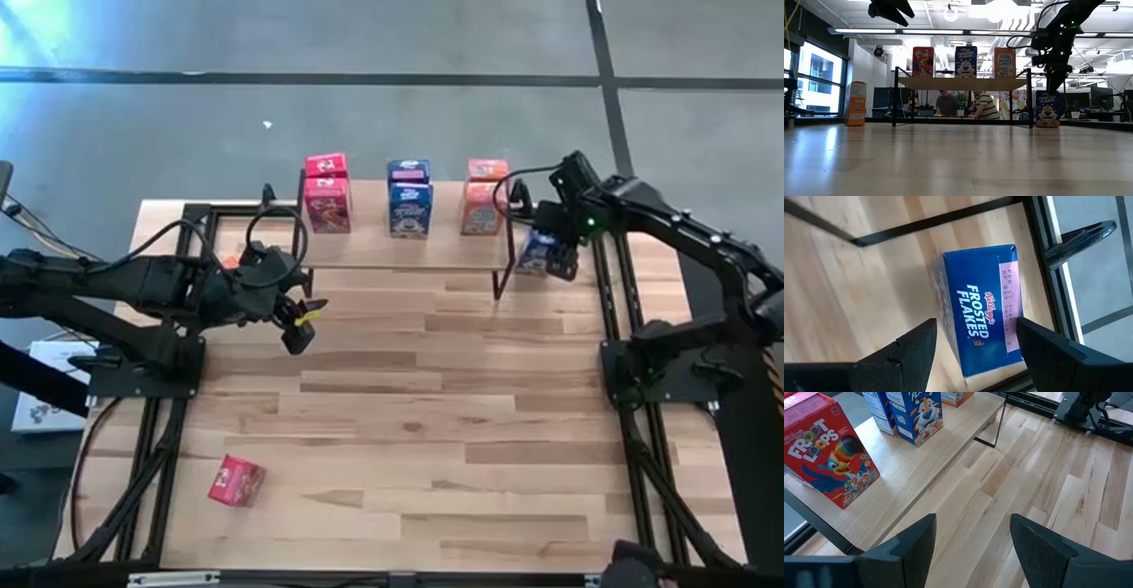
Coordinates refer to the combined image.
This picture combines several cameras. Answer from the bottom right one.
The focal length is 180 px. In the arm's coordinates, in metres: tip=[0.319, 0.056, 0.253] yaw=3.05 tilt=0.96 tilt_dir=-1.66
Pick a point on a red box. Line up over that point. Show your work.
Red box: at (831, 460)
Going straight down, the gripper lands at: (965, 584)
Error right in the picture ≈ -0.153 m
Error up in the picture ≈ 0.092 m
Picture right, in the arm's axes = (cos(yaw), sin(yaw)) = (cos(3.05), sin(3.05)) = (-0.996, 0.091)
Picture up, in the arm's axes = (-sin(yaw), cos(yaw)) = (-0.091, -0.996)
Move = error right · picture right + error up · picture up = -0.153 · (-0.996, 0.091) + 0.092 · (-0.091, -0.996) = (0.144, -0.106) m
Goal = tip + move = (0.319, 0.056) + (0.144, -0.106) = (0.463, -0.050) m
Distance to move = √(0.144² + (-0.106)²) = 0.179 m
Lined up already (within 0.02 m)? 0.179 ≥ 0.02, so no
